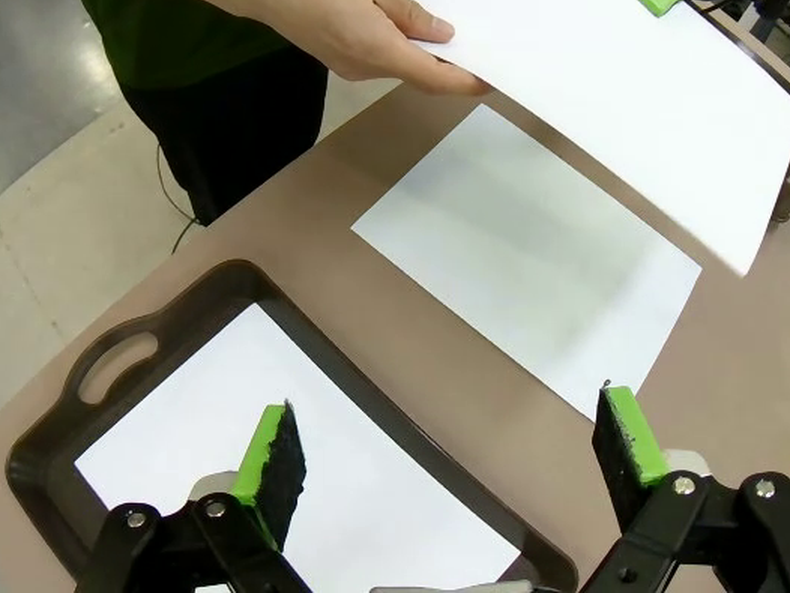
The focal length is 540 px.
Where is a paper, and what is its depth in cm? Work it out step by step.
Location: (520, 246)
Opposite edges: (419, 164), (658, 354)
Size in pixels = sqrt((658 - 419)^2 + (354 - 164)^2) = 305 px
Physical size: about 29.5 cm
Distance = focal length * physical size / size in pixels = 540 * 29.5 / 305 = 52.2 cm
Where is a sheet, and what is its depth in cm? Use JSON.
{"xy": [374, 524], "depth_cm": 37.2}
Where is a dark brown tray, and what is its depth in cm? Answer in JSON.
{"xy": [47, 484], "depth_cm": 33.5}
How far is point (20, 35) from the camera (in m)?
1.609
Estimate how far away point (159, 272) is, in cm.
43.7
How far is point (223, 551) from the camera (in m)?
0.079
